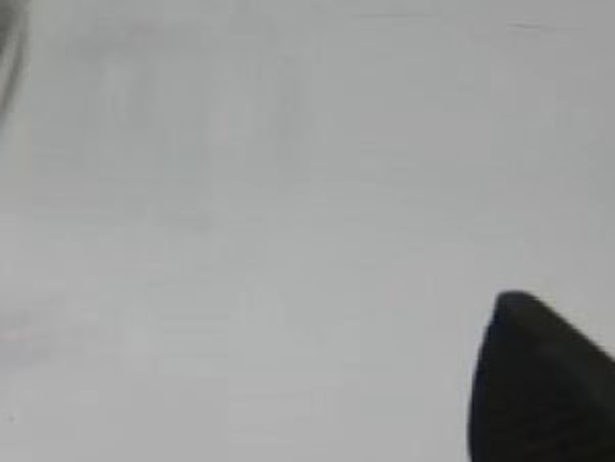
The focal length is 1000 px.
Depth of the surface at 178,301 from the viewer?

around 14.4 inches

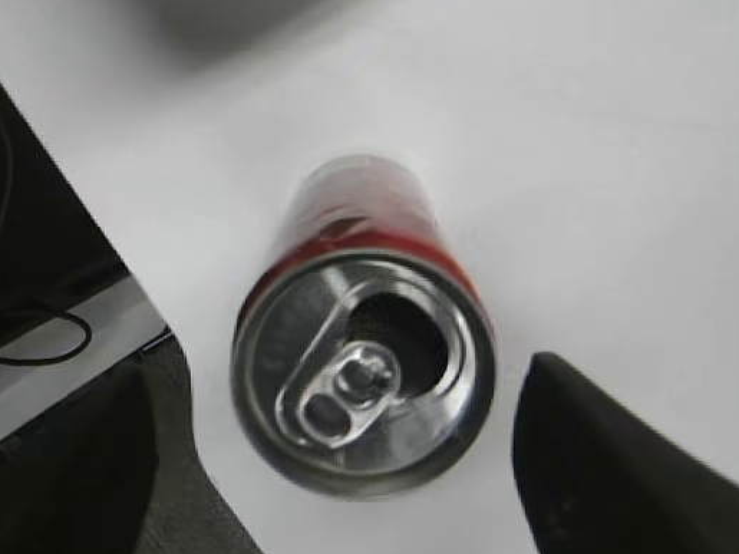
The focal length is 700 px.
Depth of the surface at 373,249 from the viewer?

around 5.3 inches

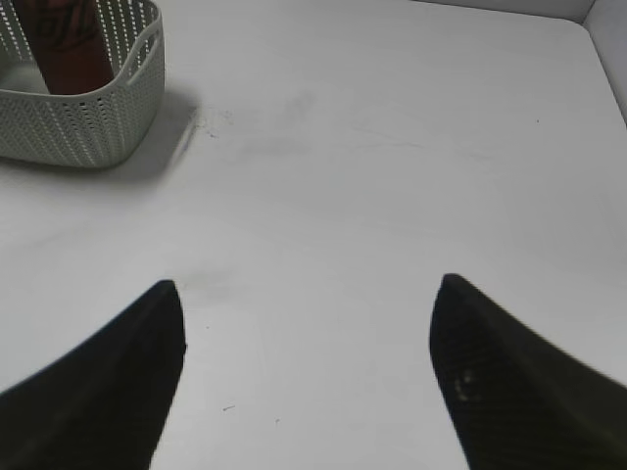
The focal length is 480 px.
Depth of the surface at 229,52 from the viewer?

around 20.8 inches

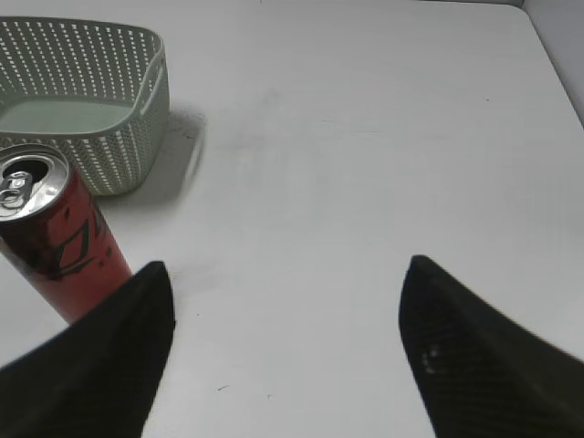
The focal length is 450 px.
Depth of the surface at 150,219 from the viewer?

around 15.2 inches

